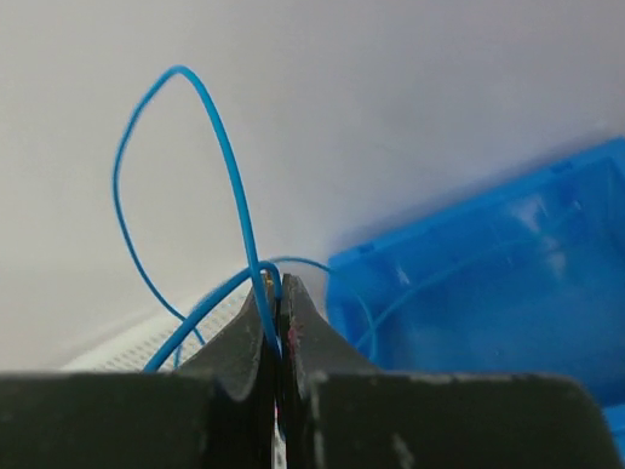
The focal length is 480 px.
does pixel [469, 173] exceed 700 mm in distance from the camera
no

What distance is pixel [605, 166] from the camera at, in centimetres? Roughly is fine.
29 cm

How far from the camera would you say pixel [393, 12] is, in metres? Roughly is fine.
0.21 m

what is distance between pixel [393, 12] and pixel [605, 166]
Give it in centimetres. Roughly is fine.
17 cm

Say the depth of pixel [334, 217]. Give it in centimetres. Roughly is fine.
35 cm

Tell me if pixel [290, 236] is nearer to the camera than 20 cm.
no

